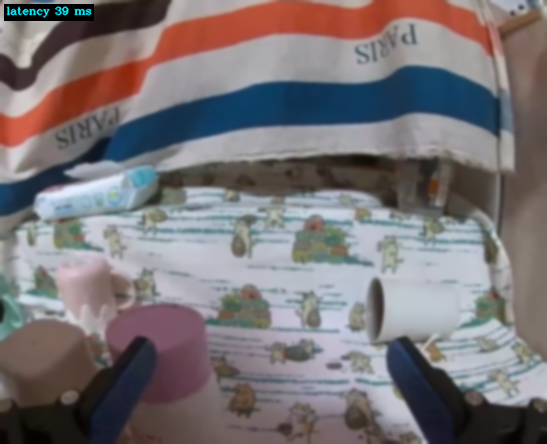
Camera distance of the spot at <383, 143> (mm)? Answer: 351
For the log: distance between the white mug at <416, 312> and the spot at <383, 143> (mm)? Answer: 225
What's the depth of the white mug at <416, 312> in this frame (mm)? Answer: 272
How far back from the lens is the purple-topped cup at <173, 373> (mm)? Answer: 123
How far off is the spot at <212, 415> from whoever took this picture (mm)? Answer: 140
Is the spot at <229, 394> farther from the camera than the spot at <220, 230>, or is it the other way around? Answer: spot at <220, 230>
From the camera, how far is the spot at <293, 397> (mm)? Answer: 212
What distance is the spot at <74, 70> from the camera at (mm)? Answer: 301
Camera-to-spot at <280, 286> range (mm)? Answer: 358
